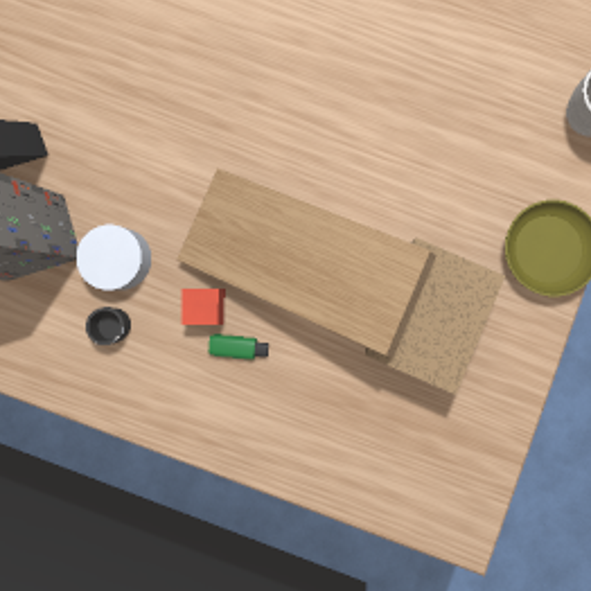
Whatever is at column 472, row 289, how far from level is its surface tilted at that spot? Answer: ~0°.
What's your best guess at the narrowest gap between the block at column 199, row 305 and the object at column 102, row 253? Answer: ~0.040 metres.
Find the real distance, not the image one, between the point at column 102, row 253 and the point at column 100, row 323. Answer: ~0.067 metres.
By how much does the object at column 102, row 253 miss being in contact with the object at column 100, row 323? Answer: ~0.015 metres.
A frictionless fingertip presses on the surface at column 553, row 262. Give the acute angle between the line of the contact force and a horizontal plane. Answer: ~90°.
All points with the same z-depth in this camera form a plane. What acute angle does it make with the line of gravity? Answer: ~85°.
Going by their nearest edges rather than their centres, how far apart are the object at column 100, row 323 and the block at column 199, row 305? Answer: ~0.050 metres.
